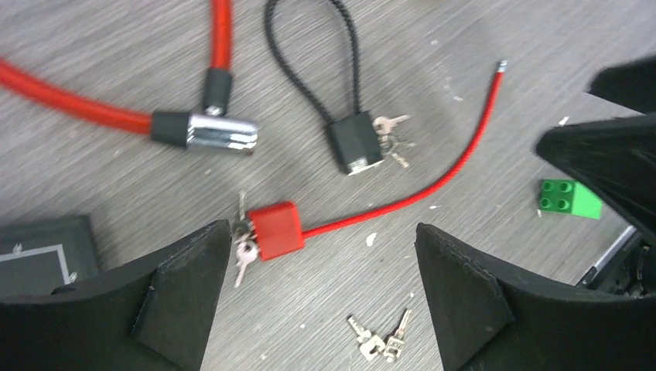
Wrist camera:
finger-to-metal key near [372, 344] gap: 0.16 metres
